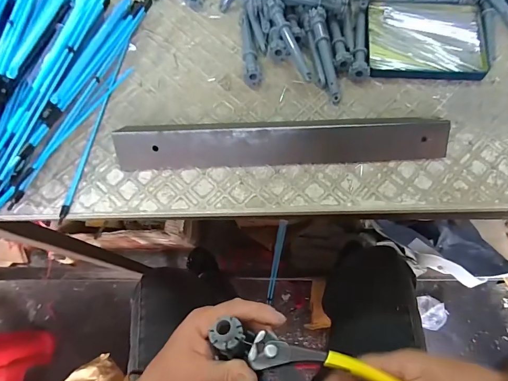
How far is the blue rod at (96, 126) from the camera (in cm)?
32.3
